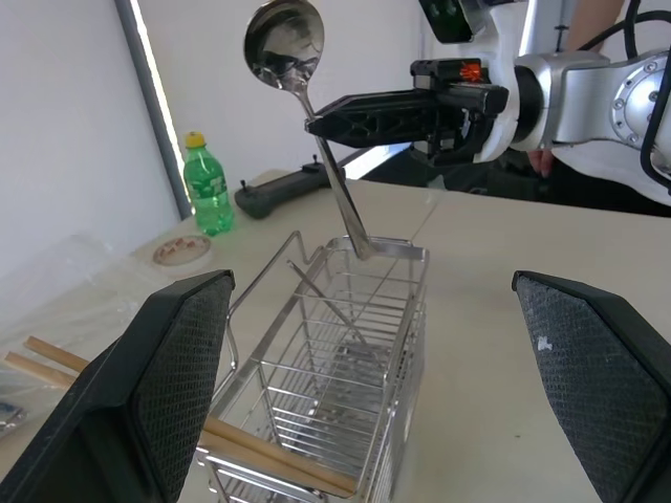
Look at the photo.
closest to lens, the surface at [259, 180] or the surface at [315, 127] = The surface at [315, 127].
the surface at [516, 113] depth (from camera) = 0.253m.
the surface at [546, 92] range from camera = 0.265m.
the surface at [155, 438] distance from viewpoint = 0.063m.
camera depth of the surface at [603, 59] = 0.268m.
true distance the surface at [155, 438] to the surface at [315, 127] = 0.205m.
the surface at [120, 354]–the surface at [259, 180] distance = 0.787m.
